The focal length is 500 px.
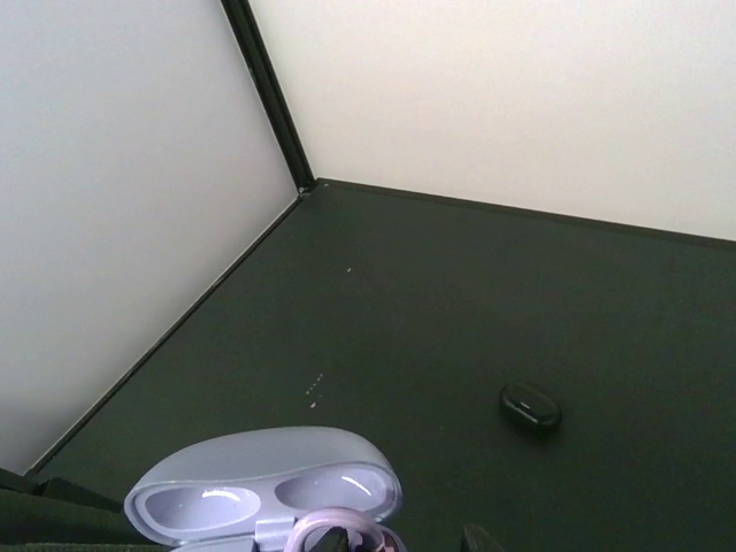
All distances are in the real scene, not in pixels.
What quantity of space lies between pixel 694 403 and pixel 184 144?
2.432 ft

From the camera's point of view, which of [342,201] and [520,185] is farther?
[342,201]

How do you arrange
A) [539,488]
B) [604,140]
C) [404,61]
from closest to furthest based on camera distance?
[539,488] < [604,140] < [404,61]

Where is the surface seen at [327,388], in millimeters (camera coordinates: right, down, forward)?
(-48, 134, 598)

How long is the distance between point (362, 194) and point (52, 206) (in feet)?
1.510

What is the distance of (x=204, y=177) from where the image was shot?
2.642 feet

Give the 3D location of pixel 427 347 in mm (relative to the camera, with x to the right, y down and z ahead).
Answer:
(73, 88, 605)

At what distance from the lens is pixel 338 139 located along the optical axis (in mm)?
871

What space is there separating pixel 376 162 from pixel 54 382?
1.890ft

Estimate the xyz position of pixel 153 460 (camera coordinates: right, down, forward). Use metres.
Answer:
(-0.247, 0.214, 0.584)

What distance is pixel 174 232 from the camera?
0.779 metres

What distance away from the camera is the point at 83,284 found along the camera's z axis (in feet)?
2.225

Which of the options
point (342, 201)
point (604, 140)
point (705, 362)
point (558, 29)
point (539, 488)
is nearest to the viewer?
point (539, 488)

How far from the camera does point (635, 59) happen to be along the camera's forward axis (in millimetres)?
537

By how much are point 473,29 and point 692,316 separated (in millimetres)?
431

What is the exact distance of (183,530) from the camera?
115 mm

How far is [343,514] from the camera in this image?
107 mm

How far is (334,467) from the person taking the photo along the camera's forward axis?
10.8 cm

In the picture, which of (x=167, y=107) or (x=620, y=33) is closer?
(x=620, y=33)

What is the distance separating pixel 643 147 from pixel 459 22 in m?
0.277

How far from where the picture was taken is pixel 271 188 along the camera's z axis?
93.4 centimetres

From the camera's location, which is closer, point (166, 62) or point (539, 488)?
point (539, 488)

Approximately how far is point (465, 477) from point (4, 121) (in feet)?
2.058
